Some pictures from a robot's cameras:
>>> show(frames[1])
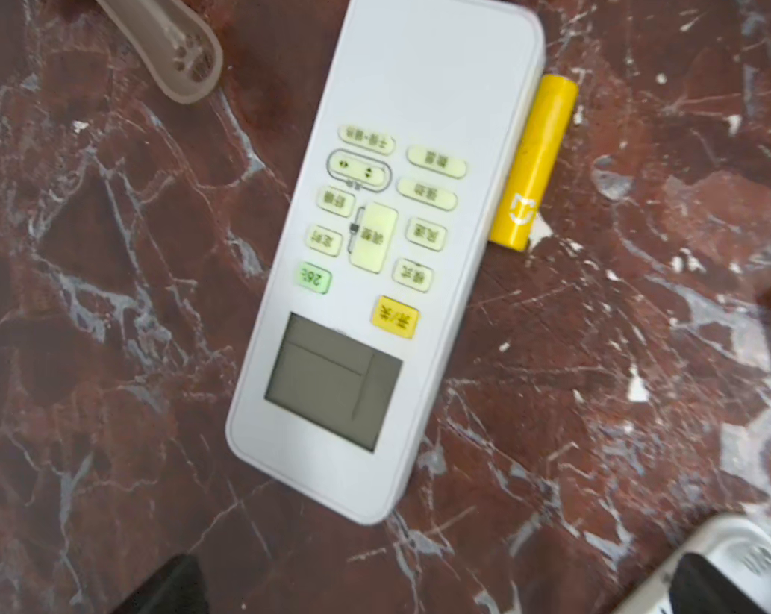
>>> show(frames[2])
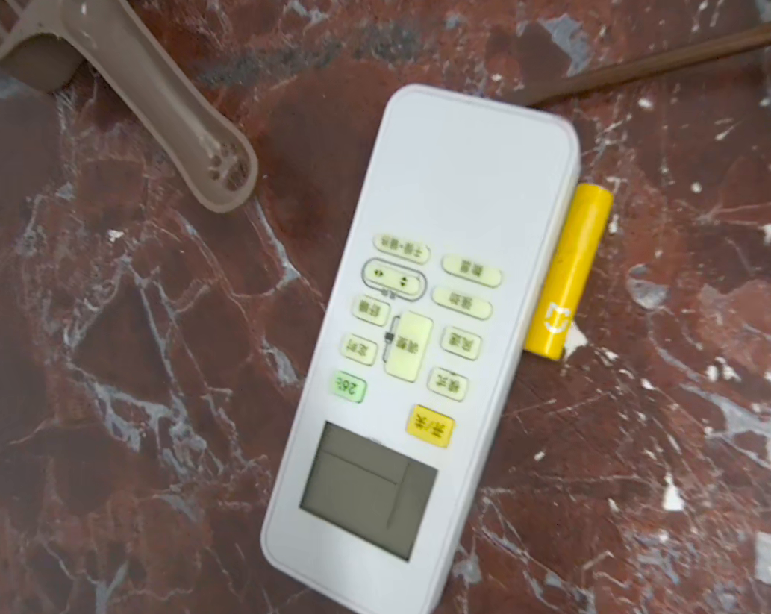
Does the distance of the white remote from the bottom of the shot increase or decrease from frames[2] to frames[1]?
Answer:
Increase.
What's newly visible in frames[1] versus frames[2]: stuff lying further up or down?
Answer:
Down.
